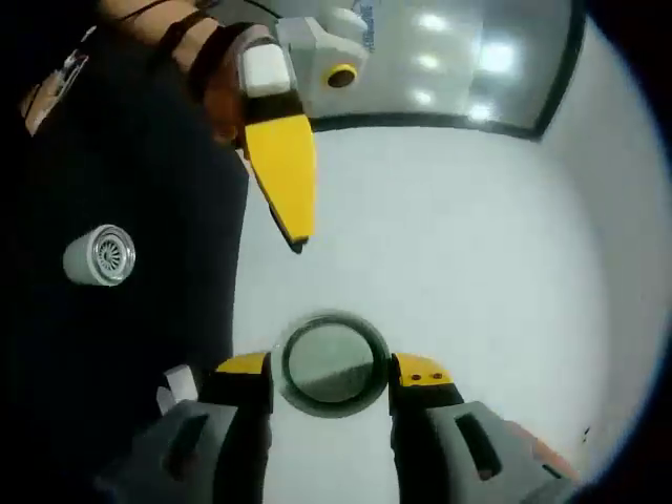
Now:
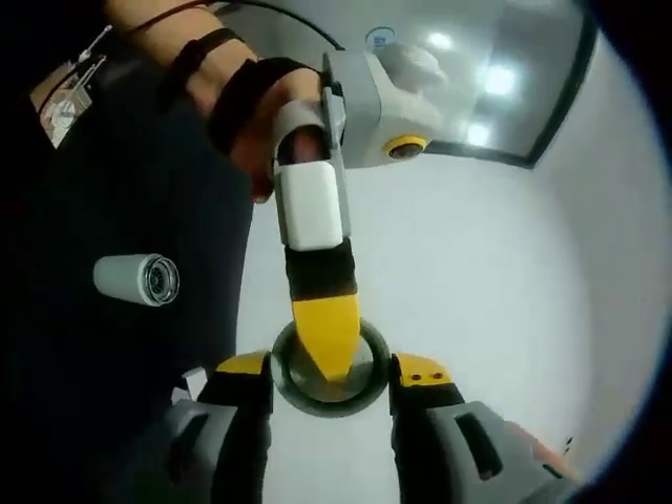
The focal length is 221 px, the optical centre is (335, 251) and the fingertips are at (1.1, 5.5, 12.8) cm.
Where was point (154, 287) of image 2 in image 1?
[109, 263]
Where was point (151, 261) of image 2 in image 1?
[102, 234]
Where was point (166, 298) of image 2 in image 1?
[121, 276]
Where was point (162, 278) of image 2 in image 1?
[119, 254]
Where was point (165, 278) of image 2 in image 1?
[121, 254]
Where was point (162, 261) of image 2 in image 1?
[115, 233]
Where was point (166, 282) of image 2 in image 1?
[122, 258]
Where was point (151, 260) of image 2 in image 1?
[105, 233]
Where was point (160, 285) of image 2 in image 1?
[117, 262]
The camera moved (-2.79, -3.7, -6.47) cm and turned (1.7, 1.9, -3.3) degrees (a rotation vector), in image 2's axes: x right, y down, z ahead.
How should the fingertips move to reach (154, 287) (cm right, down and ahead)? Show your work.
In image 1: (109, 263)
Lens distortion: too large to triangulate
Depth by eye ≈ 18.2 cm
Right of the camera ≈ -19.9 cm
Down from the camera ≈ 4.0 cm
Offset = (right, down, depth) - fingertips = (-19.9, 4.0, 18.2) - (1.1, 5.5, 12.8) = (-21.0, -1.5, 5.4) cm
Between the fingers? no
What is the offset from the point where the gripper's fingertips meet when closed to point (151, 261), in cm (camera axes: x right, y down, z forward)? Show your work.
In image 1: (102, 234)
Lens distortion: too large to triangulate
Depth by eye ≈ 18.1 cm
Right of the camera ≈ -20.2 cm
Down from the camera ≈ 1.2 cm
Offset = (right, down, depth) - fingertips = (-20.2, 1.2, 18.1) - (1.1, 5.5, 12.8) = (-21.3, -4.3, 5.3) cm
Between the fingers? no
